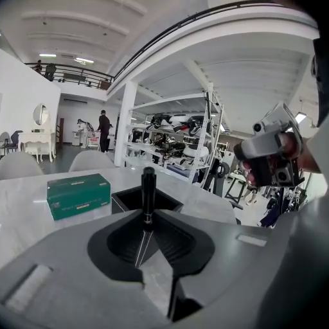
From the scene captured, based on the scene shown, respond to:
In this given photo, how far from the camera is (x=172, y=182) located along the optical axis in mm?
584

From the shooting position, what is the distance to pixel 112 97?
318.1 cm

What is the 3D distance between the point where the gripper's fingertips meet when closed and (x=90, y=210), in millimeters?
233

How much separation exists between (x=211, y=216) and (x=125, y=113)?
2684 mm

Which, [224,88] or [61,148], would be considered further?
[61,148]

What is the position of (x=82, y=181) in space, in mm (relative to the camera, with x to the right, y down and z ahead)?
(-233, 51, 215)

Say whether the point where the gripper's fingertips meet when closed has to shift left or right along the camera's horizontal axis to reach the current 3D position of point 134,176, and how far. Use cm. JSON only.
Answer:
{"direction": "left", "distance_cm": 16.2}

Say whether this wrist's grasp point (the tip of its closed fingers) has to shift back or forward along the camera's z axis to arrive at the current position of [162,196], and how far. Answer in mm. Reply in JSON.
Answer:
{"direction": "forward", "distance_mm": 73}

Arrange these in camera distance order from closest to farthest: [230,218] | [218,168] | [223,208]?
[230,218]
[223,208]
[218,168]

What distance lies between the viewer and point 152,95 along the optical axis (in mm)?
3088

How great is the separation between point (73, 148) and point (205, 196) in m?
5.042

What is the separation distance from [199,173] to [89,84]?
5.749 metres

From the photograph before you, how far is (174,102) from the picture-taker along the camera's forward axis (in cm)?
135.4

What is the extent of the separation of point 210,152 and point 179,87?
2407mm

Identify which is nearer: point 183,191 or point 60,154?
point 183,191

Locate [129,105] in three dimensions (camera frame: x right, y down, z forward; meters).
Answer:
(-0.887, -1.574, 2.213)

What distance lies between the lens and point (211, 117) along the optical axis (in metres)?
1.001

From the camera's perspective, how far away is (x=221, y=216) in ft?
1.201

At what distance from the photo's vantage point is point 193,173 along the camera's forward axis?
1165 mm

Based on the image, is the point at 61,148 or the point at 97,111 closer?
the point at 61,148

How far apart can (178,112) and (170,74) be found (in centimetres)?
122.1

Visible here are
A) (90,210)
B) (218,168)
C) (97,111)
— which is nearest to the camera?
(90,210)

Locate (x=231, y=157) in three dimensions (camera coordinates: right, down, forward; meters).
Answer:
(3.549, -0.372, 4.782)

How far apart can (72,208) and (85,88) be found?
5.205 meters

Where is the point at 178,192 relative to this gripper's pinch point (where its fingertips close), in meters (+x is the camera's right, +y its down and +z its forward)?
(0.085, 0.089, 0.372)

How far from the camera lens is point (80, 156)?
536 millimetres

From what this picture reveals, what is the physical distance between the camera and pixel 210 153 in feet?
5.069
